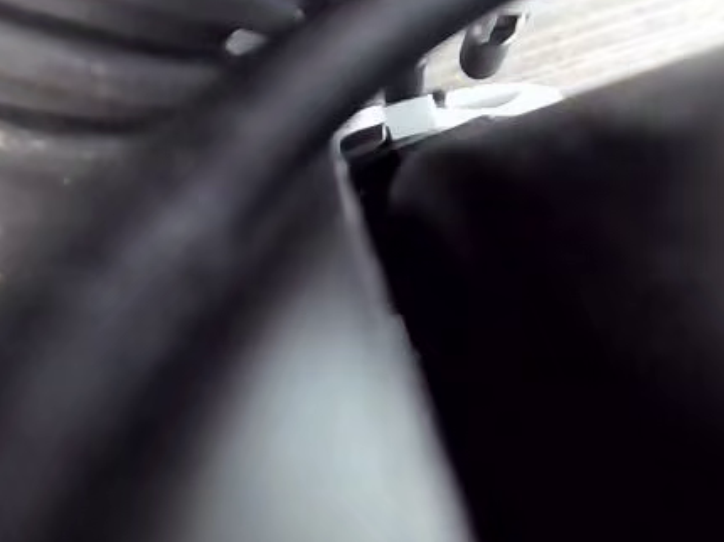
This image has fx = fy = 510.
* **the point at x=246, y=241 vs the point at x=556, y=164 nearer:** The point at x=246, y=241
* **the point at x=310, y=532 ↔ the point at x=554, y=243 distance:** 2.3 in
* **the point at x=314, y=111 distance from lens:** 2.6 in
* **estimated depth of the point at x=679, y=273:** 3.3 in
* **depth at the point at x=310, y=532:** 2.4 in
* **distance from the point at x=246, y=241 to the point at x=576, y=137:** 2.5 in
